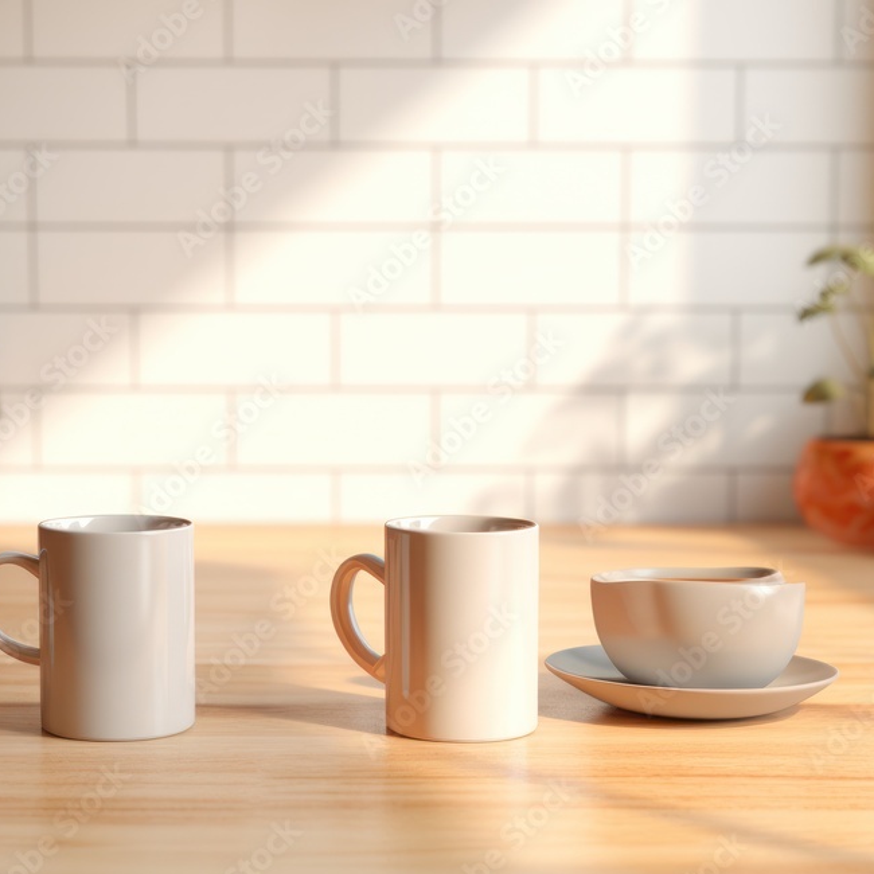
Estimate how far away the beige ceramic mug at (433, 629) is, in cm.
75.4
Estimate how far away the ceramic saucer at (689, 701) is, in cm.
79.3
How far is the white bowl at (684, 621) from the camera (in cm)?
78.4
